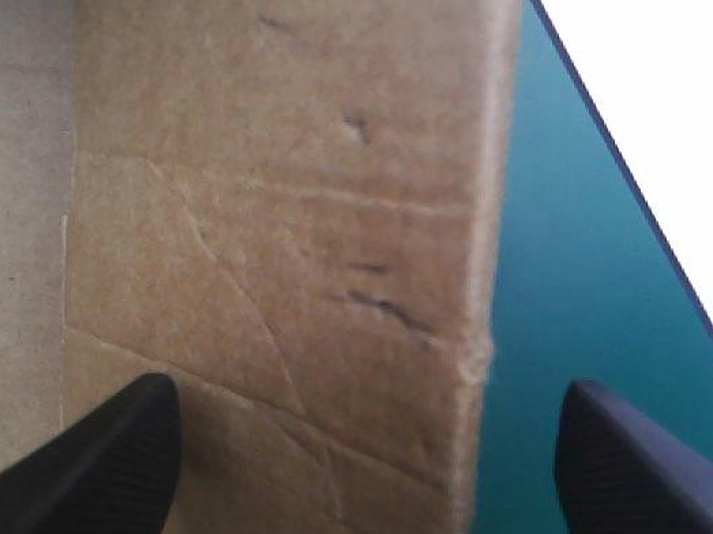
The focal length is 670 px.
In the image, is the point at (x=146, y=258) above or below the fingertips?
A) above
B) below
A
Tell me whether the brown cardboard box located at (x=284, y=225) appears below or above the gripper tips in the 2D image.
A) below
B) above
B
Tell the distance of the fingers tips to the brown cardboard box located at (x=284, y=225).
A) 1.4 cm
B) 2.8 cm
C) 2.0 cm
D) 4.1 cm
D
